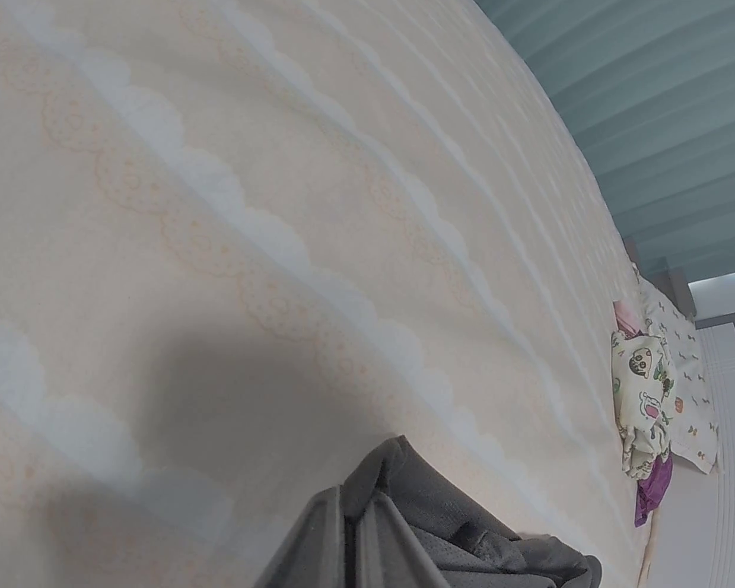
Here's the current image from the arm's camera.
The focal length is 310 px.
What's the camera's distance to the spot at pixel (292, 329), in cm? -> 9.0cm
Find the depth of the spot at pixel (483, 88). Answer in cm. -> 30.6cm
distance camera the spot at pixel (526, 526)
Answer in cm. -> 14.6cm
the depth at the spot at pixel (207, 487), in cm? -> 6.2cm
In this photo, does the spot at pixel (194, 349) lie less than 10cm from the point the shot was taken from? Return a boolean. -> true
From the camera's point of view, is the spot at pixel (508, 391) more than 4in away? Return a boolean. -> true
